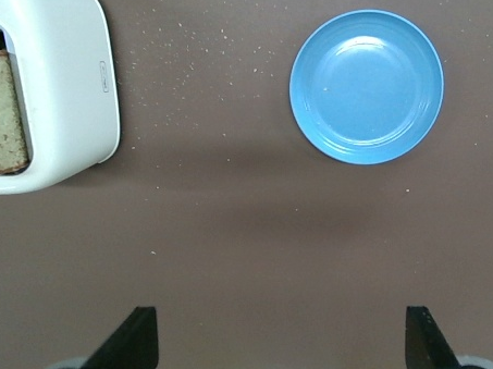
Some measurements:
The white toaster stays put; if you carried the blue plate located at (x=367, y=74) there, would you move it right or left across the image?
left

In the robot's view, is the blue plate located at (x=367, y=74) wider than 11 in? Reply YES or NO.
NO.

